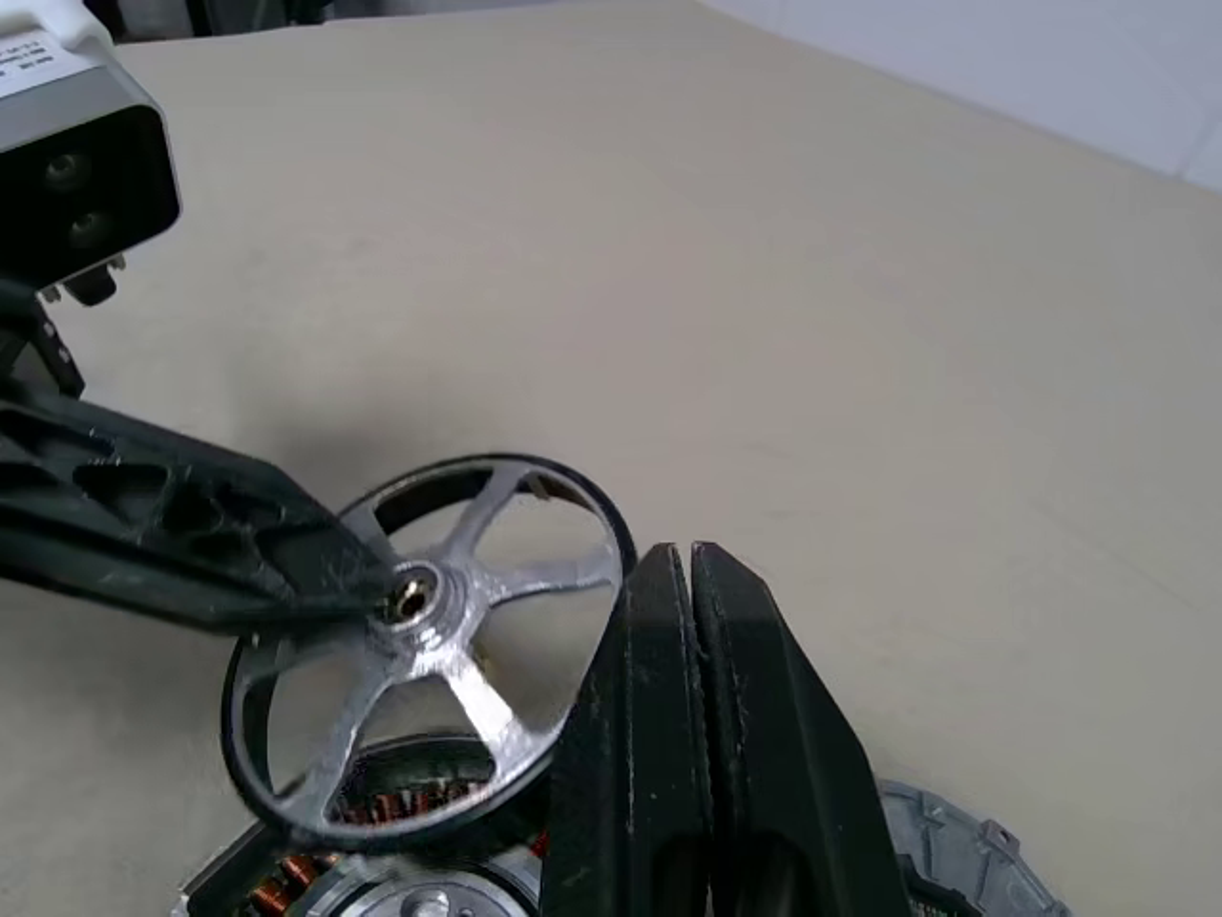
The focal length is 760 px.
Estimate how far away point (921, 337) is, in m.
0.311
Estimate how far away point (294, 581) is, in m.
0.114
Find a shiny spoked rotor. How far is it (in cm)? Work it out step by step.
Location: (417, 639)
Edges: (331, 849), (498, 455)
Span in the image = sqrt((498 - 331)^2 + (849 - 455)^2) = 428 px
Actual span: about 6.7 cm
Depth = focal length * actual span / span in the image = 760 * 6.7 / 428 = 11.9 cm
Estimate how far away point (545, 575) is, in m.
0.120
